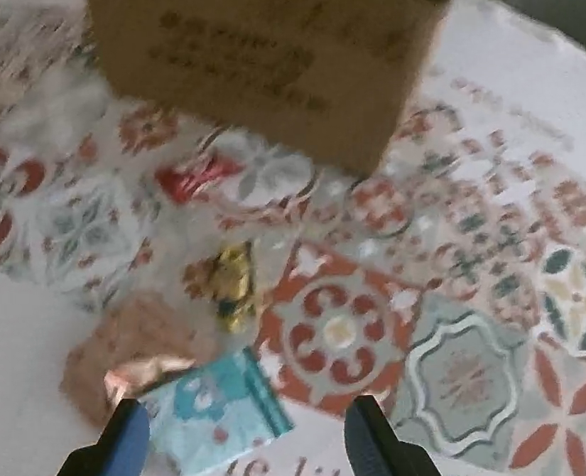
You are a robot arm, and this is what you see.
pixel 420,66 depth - 0.221 m.
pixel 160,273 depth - 0.268 m.
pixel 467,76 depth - 0.408 m.
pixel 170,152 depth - 0.312 m.
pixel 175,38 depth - 0.263 m.
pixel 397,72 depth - 0.227 m.
